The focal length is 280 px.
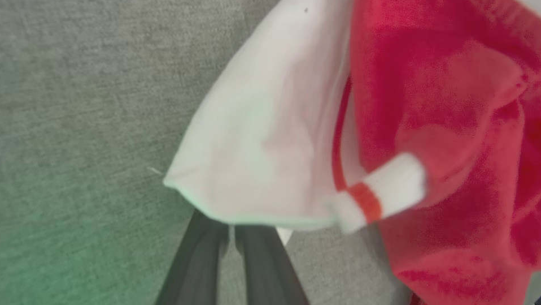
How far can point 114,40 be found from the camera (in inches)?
3.41

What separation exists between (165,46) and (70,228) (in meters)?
0.073

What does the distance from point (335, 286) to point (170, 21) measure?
0.481ft

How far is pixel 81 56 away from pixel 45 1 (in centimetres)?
2.1

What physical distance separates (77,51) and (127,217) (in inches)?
2.41

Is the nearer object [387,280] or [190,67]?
[190,67]

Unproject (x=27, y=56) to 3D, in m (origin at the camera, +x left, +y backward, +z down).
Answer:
(0.078, -0.076, -0.030)

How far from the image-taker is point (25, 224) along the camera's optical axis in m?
0.085

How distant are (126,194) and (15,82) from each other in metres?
0.052

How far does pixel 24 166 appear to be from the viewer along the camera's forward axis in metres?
0.081

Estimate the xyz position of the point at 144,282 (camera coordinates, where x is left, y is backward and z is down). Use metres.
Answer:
(0.049, -0.107, 0.050)

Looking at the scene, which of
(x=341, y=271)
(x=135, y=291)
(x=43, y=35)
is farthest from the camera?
(x=341, y=271)

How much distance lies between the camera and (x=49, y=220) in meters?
0.088

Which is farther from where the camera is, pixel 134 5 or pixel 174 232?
pixel 174 232

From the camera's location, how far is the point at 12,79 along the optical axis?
76mm

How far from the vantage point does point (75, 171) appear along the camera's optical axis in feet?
0.290

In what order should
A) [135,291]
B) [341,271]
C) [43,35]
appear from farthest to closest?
[341,271]
[135,291]
[43,35]

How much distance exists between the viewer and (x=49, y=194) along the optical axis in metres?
0.086

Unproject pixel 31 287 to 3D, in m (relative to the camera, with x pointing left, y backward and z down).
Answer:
(0.083, -0.089, 0.048)

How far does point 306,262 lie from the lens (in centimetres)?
14.0

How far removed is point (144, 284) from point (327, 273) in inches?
3.44

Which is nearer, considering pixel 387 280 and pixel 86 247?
pixel 86 247

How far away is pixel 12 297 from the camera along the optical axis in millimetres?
87
